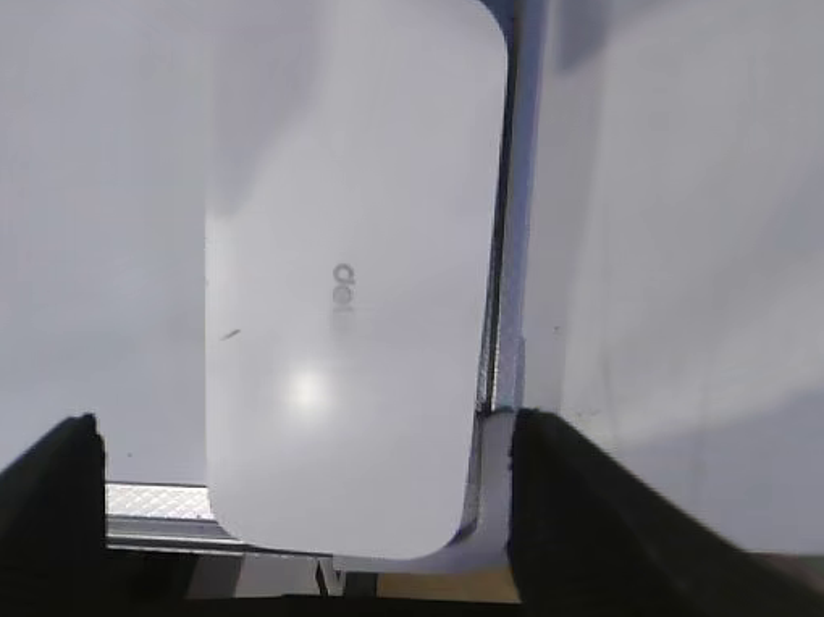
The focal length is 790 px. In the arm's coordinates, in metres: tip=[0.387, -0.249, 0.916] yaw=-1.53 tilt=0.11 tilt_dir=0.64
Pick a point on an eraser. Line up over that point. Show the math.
Eraser: pixel (348, 264)
Going straight down, the gripper lands at: (314, 332)
Offset right in the image ≈ 0.008 m
Offset up in the image ≈ 0.016 m
Image right, in the arm's axes = (cos(yaw), sin(yaw)) = (cos(-1.53), sin(-1.53)) = (0.041, -0.999)
Image up, in the arm's axes = (-sin(yaw), cos(yaw)) = (0.999, 0.041)
Move = offset right · image right + offset up · image up = 0.008 · (0.041, -0.999) + 0.016 · (0.999, 0.041) = (0.016, -0.007) m
Target = tip + move = (0.387, -0.249) + (0.016, -0.007) = (0.403, -0.256) m
Length of the move = √(0.016² + (-0.007)²) = 0.017 m
Lined up already (within 0.02 m)? 0.017 < 0.02, so yes
